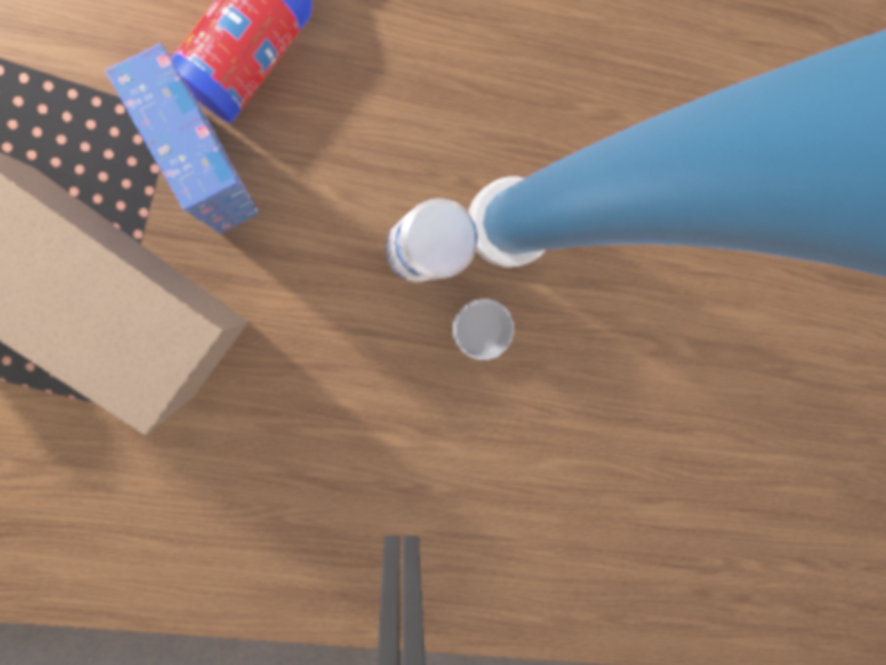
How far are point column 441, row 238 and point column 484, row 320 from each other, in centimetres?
16 cm
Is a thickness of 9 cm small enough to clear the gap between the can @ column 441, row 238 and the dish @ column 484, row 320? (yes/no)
no
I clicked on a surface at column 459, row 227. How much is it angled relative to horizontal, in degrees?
0°
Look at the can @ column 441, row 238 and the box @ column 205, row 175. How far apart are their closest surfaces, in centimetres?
13 cm
